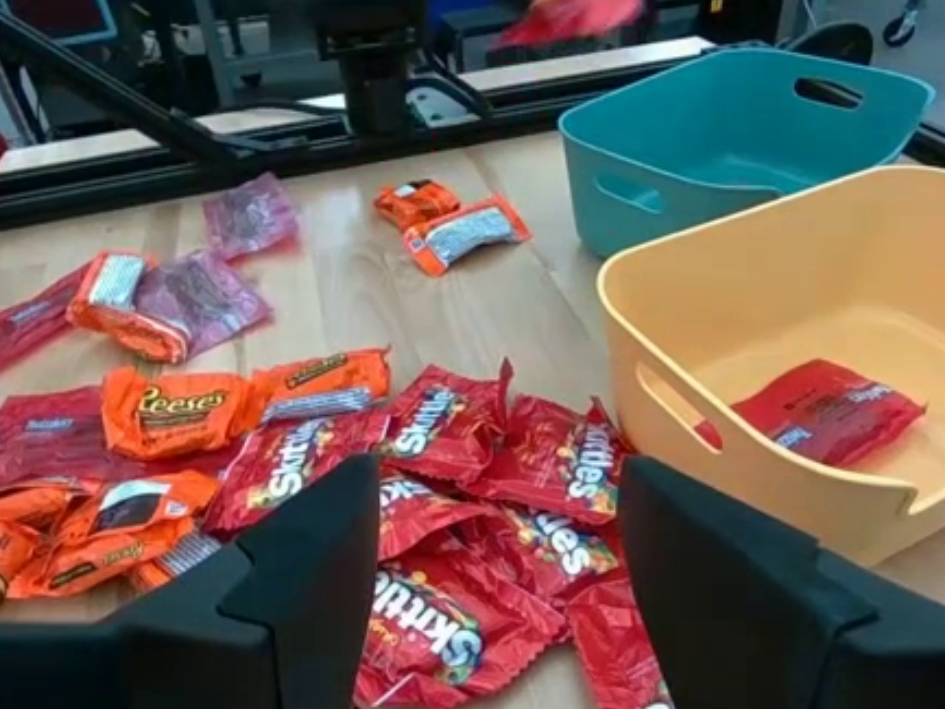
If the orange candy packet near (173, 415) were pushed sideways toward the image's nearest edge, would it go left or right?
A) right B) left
B)
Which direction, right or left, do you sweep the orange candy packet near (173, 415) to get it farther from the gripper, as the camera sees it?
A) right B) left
B)
